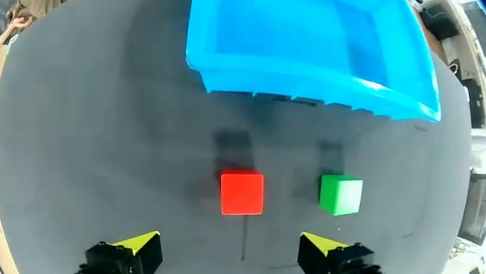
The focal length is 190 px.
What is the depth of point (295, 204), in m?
0.163
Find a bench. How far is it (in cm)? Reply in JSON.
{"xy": [94, 125], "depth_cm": 14.8}
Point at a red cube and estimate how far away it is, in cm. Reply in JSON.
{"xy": [241, 193], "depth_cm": 13.1}
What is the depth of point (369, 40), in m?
0.146
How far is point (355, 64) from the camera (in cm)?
14.9
